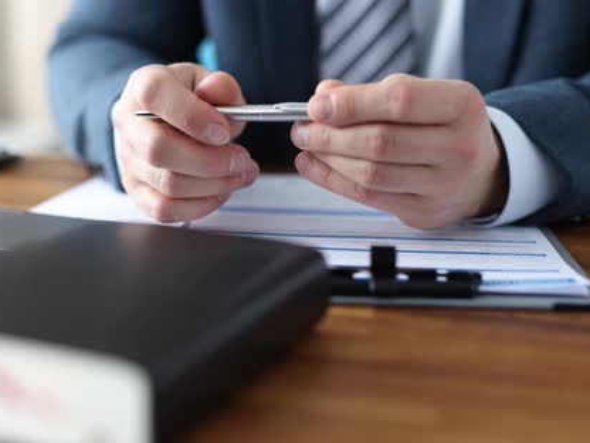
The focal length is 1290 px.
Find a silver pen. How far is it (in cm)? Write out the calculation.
Location: (258, 112)
Edges: (135, 114), (308, 112)
Size in the image = √((308 - 135)² + (114 - 112)²) = 173 px
Actual size ≈ 9.6 cm
Depth = focal length · actual size / size in the image = 1290 · 9.6 / 173 = 71.6 cm
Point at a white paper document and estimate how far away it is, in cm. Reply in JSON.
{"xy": [352, 234], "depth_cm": 78.1}
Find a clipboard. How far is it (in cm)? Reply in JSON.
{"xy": [447, 288], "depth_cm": 66.7}
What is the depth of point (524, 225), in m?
0.823
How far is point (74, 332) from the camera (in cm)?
50.8
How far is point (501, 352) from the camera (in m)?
0.615
